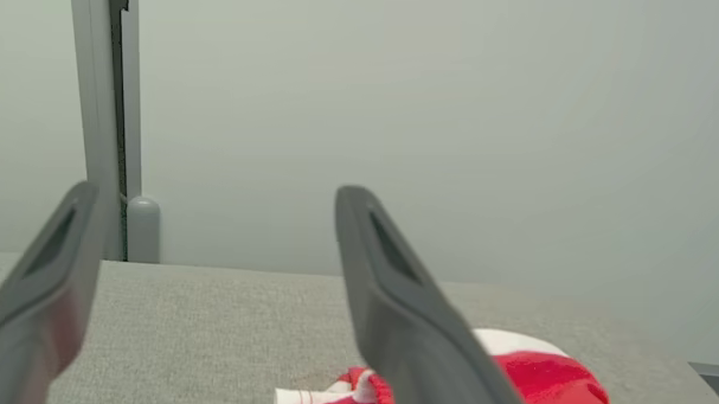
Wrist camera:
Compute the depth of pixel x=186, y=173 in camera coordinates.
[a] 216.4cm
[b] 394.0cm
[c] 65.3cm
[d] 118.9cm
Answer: c
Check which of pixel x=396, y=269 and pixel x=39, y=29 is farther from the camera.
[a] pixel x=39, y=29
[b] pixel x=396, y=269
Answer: a
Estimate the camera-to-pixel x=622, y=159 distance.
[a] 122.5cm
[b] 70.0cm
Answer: b
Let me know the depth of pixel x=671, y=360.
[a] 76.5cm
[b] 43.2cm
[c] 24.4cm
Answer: b
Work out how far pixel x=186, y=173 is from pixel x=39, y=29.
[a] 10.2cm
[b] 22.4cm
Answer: b
